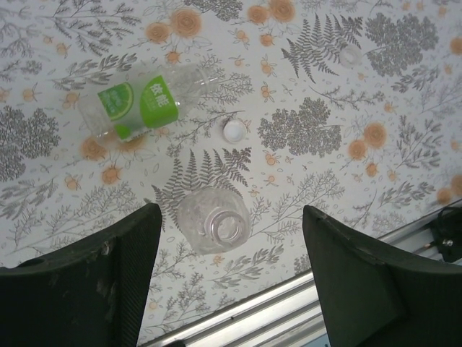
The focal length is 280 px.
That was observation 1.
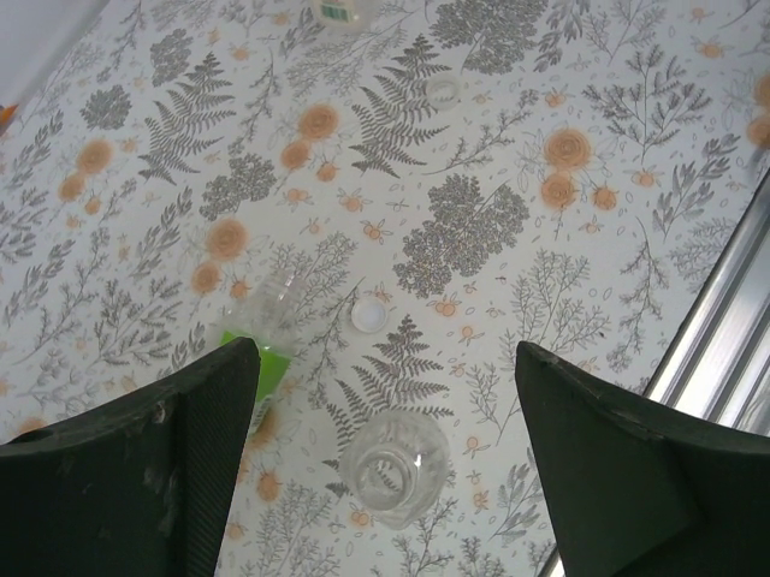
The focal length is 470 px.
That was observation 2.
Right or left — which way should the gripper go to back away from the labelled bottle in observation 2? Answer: Right.
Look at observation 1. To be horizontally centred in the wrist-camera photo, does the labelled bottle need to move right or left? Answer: Right.
